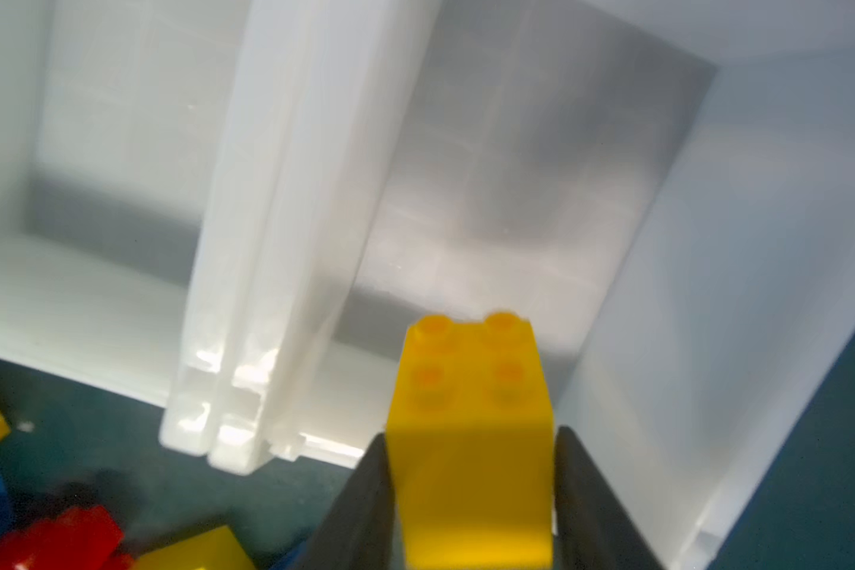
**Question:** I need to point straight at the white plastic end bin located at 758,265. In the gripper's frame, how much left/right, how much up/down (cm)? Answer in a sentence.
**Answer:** In gripper coordinates, pointing the fingers straight at the white plastic end bin located at 758,265 calls for a shift of 7.4 centimetres right and 3.8 centimetres up.

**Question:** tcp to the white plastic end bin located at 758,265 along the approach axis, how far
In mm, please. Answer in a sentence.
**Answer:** The gripper's remaining advance to be level with the white plastic end bin located at 758,265 is 25 millimetres.

